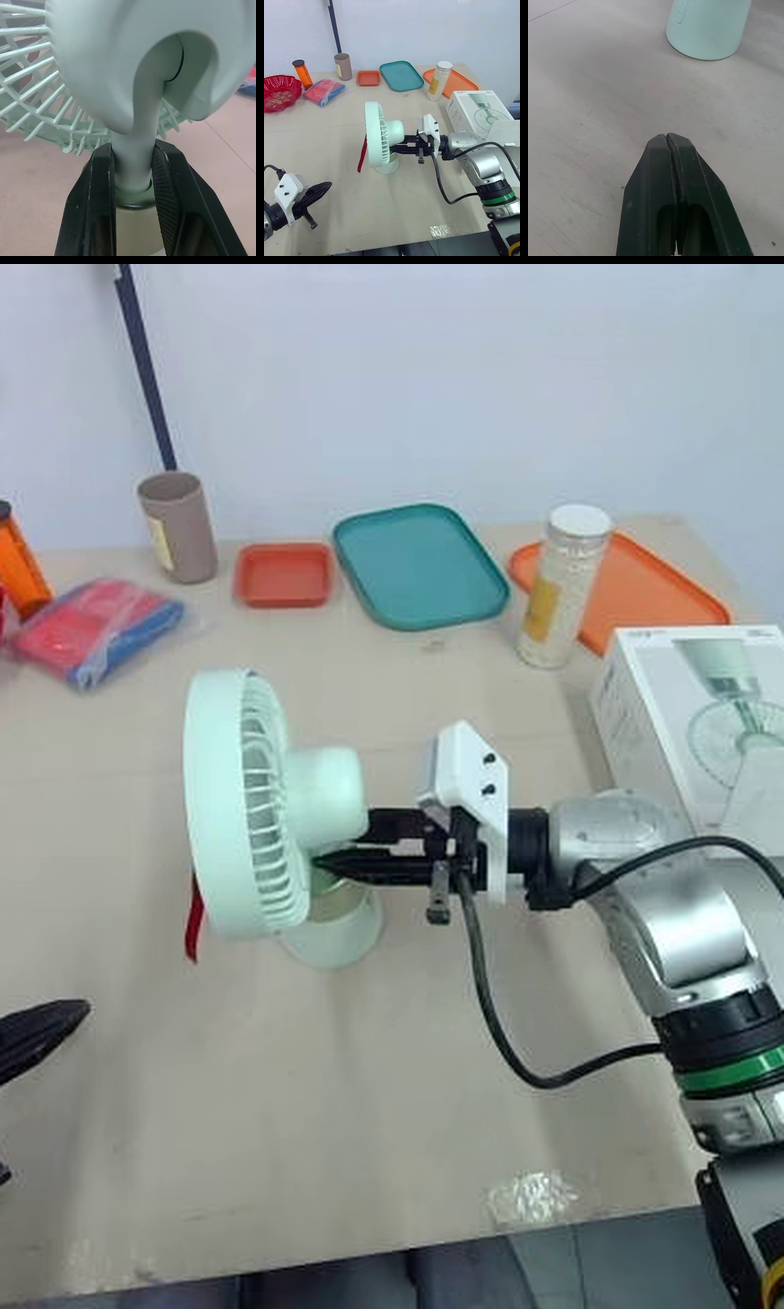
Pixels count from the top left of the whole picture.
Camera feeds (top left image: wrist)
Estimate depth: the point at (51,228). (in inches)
It's about 6.9 in away.
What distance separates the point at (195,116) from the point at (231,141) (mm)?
approx 257 mm
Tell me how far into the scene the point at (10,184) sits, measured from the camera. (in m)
0.203 m or so.
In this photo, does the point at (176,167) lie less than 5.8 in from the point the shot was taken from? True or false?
True.
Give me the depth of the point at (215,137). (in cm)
Maybe 29.3 cm.
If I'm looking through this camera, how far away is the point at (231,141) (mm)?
About 289 mm from the camera.
